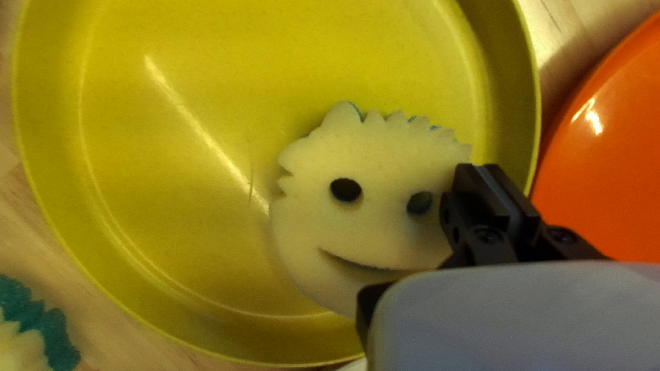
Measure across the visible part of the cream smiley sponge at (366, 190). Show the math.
Real size ≈ 9.6 cm
Edge pixels: (342, 314), (382, 116)
Size in pixels = √((382 - 342)² + (314 - 116)²) = 202 px
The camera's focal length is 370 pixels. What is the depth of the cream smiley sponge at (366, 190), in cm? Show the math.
Distance = focal length × real size / size in pixels = 370 × 9.6 / 202 = 17.6 cm
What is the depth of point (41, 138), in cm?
18.0
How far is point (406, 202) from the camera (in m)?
0.164
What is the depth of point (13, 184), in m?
0.205
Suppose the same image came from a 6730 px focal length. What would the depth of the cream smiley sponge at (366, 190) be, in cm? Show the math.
Distance = focal length × real size / size in pixels = 6730 × 9.6 / 202 = 319.8 cm
